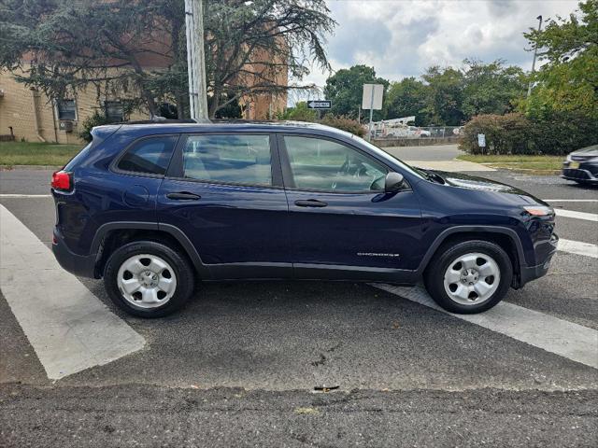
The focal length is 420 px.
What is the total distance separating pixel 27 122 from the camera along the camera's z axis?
25.7m

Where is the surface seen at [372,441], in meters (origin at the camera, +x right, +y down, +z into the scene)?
(0.39, 1.17, 2.25)

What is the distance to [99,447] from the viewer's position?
222 centimetres

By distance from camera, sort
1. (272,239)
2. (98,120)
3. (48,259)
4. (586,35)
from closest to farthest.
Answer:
(272,239) < (48,259) < (586,35) < (98,120)

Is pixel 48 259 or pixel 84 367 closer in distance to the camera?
pixel 84 367

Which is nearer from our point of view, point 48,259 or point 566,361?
point 566,361

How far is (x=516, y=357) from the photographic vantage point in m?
3.05

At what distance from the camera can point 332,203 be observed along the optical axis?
3445 millimetres

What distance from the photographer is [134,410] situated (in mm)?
2498

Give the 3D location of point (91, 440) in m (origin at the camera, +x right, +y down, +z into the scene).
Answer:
(-1.12, 1.16, 2.26)

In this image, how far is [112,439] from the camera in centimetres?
227

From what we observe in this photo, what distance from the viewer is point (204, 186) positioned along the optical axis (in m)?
3.49

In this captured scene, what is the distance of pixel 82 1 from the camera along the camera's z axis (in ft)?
57.5

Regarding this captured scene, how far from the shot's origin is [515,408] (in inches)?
99.0

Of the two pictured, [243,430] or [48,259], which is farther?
[48,259]

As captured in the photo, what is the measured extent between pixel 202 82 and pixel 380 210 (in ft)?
24.5

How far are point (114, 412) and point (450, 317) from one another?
2696 millimetres

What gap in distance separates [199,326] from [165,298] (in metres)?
0.39

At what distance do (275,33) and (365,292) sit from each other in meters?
17.3

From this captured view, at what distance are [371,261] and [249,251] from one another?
1.04 meters

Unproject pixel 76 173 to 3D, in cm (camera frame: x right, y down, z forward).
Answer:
(-188, -43, 356)

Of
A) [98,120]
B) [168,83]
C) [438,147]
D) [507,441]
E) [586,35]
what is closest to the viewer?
[507,441]

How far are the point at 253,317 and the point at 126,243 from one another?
4.18 feet
